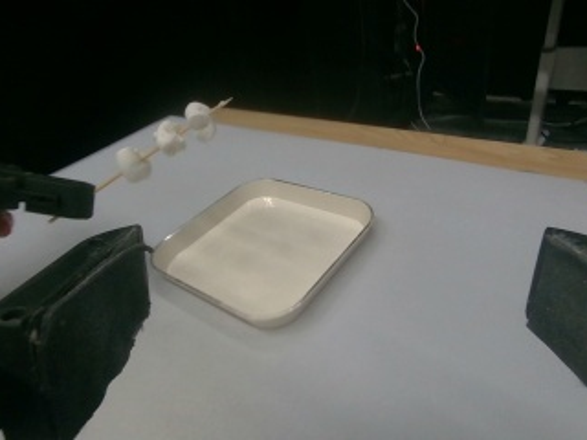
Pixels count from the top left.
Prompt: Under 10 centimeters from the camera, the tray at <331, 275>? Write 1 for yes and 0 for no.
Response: 0

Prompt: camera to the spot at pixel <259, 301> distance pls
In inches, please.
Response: 11.4 inches.

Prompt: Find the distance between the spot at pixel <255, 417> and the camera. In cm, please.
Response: 22.1 centimeters.

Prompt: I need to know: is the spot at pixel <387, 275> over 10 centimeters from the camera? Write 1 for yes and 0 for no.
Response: 1

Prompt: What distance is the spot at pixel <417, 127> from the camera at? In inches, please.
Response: 72.6 inches.

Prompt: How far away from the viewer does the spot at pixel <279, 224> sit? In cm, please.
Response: 36.6 centimeters.

